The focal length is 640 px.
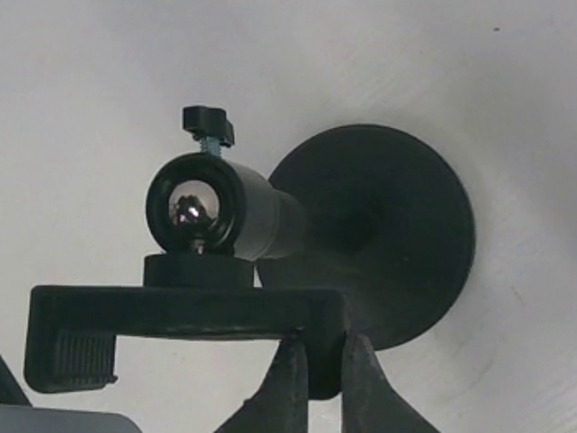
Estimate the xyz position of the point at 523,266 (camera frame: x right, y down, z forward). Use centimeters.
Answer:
(11.1, 2.4, 29.4)

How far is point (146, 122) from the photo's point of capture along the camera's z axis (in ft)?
1.228

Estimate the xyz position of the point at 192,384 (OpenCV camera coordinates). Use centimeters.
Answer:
(-5.3, 9.4, 35.3)

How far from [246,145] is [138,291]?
211 mm

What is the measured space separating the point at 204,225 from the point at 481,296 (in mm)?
183

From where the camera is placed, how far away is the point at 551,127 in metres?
0.294

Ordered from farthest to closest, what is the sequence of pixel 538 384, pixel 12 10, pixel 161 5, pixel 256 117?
pixel 12 10 > pixel 161 5 > pixel 256 117 > pixel 538 384

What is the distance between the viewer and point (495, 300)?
0.297 meters

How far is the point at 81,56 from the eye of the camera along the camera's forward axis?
39.3 centimetres

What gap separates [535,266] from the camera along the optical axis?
292mm

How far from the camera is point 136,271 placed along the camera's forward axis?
14.58 inches

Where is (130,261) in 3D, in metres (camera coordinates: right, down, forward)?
(-0.090, 0.026, 0.372)

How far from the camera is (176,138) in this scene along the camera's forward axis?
0.366 metres

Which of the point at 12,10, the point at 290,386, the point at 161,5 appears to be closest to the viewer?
the point at 290,386

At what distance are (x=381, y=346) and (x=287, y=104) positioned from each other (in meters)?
0.135

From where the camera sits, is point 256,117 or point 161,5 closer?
point 256,117

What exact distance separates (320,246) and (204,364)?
98mm

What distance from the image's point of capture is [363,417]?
0.093 meters

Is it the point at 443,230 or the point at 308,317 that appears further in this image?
the point at 443,230

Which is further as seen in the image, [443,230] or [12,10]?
[12,10]

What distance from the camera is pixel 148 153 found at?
1.222 ft

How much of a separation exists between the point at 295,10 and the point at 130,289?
9.34 inches

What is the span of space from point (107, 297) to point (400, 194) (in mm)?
190
